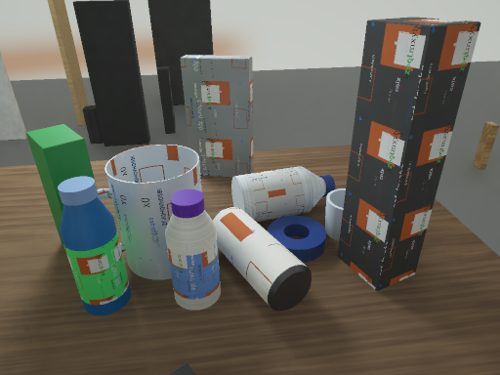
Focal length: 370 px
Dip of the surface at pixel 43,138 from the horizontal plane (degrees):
0 degrees
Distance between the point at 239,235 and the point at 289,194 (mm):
111 mm
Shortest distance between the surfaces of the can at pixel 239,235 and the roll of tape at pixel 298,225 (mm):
9 mm
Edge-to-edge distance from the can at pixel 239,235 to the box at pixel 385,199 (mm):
67 mm
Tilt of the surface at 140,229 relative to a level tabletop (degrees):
89 degrees
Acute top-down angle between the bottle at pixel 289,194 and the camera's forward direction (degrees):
73 degrees
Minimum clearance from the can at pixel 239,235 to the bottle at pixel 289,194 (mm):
5 mm
